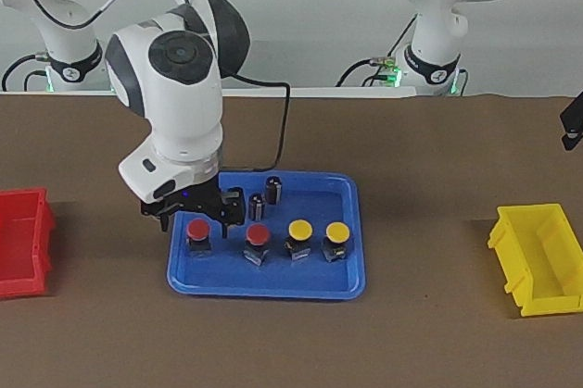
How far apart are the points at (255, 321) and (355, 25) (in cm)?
125.1
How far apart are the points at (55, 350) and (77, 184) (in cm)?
33.3
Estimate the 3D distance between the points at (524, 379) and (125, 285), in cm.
65.8
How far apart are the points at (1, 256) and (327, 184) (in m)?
0.606
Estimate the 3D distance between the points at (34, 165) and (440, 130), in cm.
82.7
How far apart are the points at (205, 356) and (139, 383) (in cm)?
10.8
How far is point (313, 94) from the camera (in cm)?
124.5
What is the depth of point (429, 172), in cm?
112.4
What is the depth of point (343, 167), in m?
1.134
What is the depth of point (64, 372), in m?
0.880
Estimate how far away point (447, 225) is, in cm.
105.1
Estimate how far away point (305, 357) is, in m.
0.903
